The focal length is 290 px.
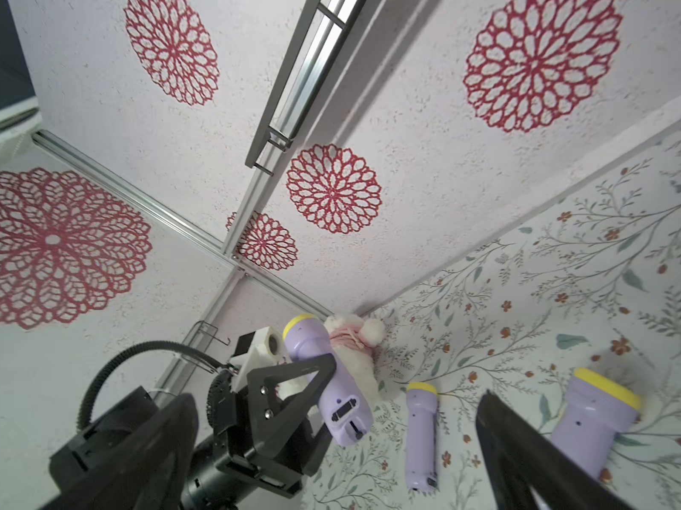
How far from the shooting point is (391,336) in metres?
0.64

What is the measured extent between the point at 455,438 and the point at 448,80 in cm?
47.0

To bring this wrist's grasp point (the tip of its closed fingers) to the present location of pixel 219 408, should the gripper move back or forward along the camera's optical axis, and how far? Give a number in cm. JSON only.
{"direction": "forward", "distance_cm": 13.6}

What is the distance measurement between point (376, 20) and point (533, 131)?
0.28m

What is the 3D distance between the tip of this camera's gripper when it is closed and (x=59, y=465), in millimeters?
246

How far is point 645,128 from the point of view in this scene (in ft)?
1.25

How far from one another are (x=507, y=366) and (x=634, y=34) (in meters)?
0.41

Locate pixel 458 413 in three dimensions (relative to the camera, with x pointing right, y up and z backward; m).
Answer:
(0.164, -0.206, -0.403)

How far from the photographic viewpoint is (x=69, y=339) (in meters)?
0.59

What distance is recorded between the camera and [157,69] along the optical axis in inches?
20.16

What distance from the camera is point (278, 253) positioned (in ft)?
2.59

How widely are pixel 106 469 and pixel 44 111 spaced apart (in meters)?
0.95

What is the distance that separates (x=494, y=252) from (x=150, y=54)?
69.1cm

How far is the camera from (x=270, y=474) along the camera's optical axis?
0.22 m

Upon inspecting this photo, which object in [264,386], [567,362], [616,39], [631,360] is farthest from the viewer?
[616,39]

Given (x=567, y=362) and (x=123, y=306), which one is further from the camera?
(x=123, y=306)

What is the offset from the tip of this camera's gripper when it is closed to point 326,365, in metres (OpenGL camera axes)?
(-0.011, -0.035, -0.139)

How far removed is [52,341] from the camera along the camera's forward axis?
57.2cm

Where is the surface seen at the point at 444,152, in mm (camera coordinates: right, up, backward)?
(179, 164, -490)

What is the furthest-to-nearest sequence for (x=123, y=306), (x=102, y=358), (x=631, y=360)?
1. (x=123, y=306)
2. (x=102, y=358)
3. (x=631, y=360)

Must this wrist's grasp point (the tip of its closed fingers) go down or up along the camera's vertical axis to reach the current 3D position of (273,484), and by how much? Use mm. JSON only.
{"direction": "down", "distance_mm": 124}

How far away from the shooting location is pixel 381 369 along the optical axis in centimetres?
61.4

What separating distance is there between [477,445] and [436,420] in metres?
0.08

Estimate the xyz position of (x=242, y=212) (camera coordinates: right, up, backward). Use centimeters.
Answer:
(-23.0, 9.5, -66.8)

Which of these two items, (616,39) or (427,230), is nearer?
(616,39)

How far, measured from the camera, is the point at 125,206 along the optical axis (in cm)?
75.8

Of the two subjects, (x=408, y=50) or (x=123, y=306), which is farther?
(x=123, y=306)
